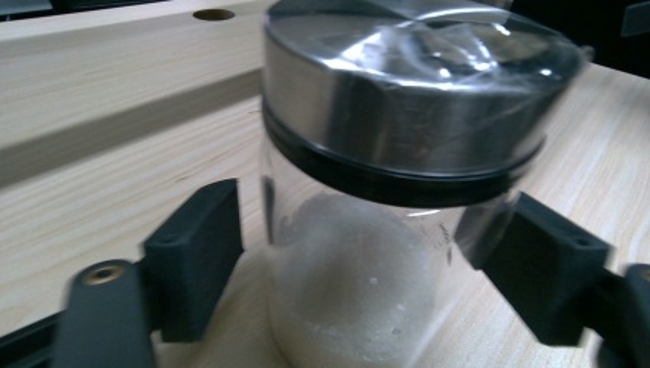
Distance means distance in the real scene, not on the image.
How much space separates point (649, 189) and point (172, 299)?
32.2 centimetres

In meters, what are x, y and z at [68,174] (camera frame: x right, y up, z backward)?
(-0.171, 0.007, -0.219)

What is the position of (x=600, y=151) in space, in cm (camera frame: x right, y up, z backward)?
(23.5, 2.9, -28.2)

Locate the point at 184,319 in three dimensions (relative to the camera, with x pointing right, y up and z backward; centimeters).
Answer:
(-3.0, -2.8, -7.0)

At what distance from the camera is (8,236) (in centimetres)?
17.7

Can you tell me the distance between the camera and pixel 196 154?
244 millimetres

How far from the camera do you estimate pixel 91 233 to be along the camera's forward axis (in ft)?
0.605

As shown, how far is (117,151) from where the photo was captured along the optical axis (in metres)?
0.241

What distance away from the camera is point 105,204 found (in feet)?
0.666

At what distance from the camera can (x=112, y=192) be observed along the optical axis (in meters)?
0.212

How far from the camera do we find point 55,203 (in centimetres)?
19.9

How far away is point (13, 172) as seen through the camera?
0.212 metres

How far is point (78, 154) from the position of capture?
23.4 centimetres
